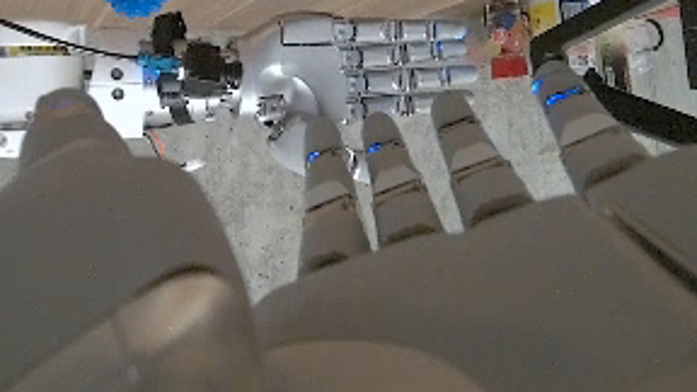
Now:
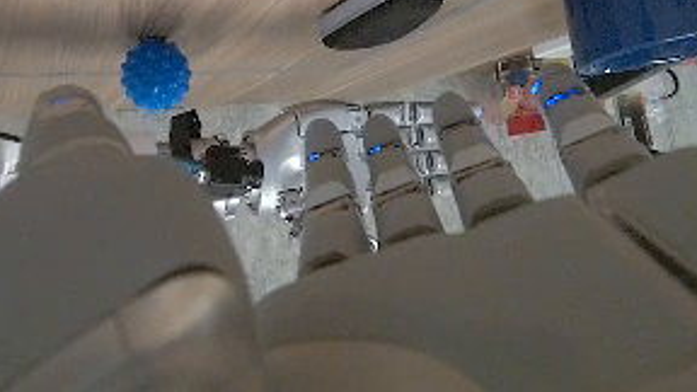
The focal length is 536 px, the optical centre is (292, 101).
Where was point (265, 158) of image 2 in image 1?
[246, 61]
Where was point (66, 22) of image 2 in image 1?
out of view
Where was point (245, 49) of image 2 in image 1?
out of view
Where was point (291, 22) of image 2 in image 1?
out of view
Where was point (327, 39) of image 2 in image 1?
out of view
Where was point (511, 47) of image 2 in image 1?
out of view
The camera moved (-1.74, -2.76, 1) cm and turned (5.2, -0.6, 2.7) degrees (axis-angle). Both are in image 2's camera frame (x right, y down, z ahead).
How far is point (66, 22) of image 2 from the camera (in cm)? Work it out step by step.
In image 1: out of view, so can't triangulate
Estimated depth ≈ 41.9 cm
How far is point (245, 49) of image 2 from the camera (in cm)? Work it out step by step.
In image 1: out of view, so can't triangulate
Estimated depth ≈ 56.1 cm
